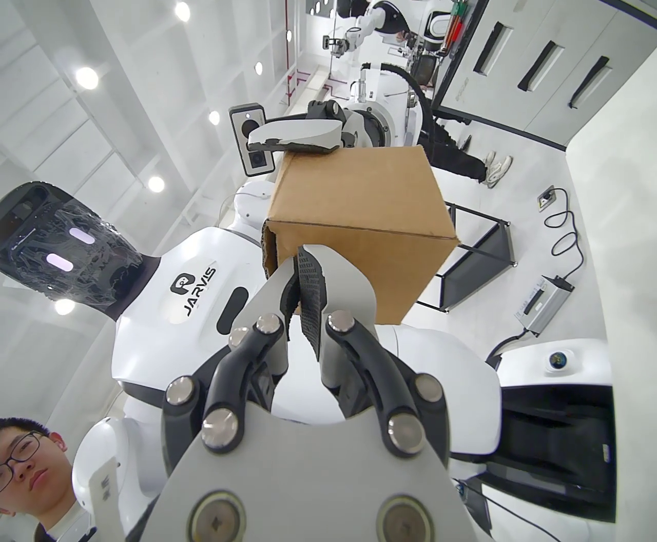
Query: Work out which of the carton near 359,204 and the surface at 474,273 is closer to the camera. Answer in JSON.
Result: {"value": "carton near 359,204"}
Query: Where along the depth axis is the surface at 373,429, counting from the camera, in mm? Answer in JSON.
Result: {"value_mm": 60}
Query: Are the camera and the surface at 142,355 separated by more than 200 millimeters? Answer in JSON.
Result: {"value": true}
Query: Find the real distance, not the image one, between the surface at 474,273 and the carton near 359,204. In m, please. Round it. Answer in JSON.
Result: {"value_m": 1.96}
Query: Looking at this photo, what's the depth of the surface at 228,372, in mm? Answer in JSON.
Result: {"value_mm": 71}
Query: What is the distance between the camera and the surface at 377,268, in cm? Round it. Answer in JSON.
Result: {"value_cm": 12}
